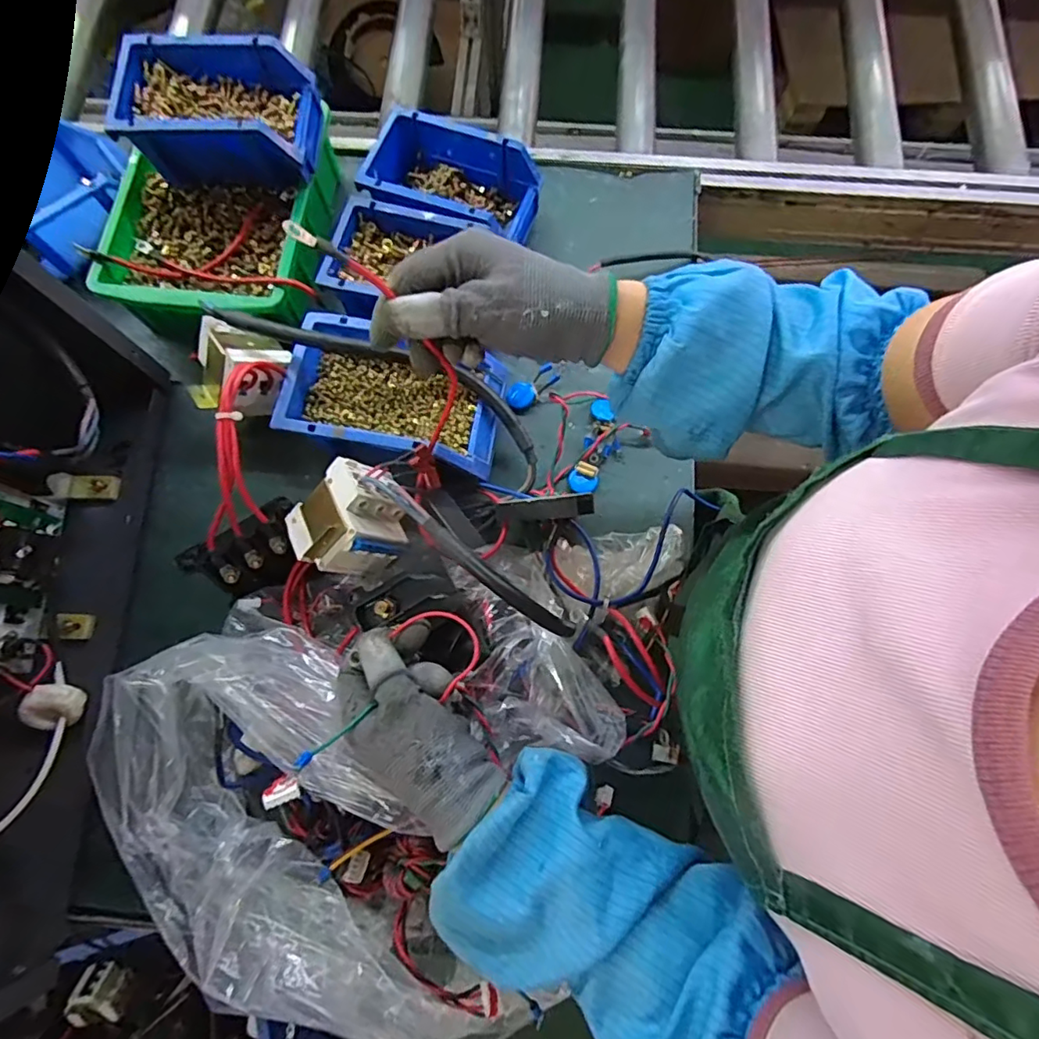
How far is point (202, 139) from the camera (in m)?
0.477
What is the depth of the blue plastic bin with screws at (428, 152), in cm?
56.6
